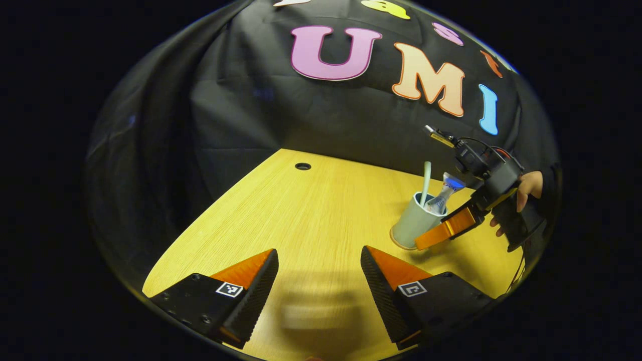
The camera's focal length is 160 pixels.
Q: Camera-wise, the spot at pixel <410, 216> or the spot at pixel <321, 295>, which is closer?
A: spot at pixel <321, 295>
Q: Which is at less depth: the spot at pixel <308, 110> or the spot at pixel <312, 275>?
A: spot at pixel <312, 275>
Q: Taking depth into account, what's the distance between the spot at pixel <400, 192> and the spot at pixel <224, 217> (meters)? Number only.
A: 0.495
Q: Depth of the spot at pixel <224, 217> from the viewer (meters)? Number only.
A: 0.276
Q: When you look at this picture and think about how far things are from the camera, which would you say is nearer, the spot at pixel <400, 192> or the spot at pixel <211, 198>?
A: spot at pixel <400, 192>
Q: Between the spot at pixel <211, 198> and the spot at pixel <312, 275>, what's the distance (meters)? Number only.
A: 0.678
